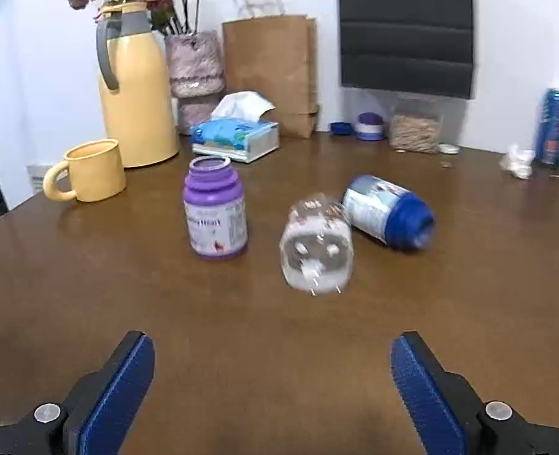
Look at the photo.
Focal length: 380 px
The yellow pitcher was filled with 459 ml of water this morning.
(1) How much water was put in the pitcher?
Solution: 459 ml
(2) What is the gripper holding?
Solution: The gripper isn't holding anything.
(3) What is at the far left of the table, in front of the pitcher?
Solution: A yellow mug
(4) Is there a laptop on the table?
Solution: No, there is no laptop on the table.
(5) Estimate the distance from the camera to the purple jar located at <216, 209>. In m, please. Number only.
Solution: 0.369
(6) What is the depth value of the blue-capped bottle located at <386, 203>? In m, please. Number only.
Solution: 0.381
